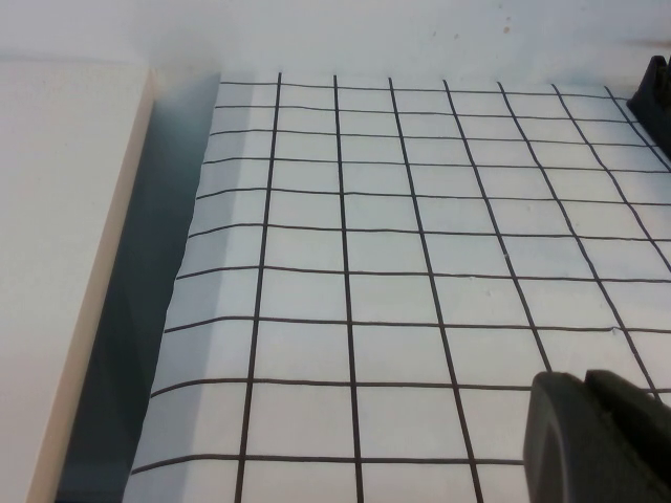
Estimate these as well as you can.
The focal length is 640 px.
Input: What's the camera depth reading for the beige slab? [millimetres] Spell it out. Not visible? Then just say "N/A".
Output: Three hundred eighty-two millimetres
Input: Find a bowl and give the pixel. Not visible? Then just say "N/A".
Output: N/A
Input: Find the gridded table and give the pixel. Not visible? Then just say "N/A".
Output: (367, 253)
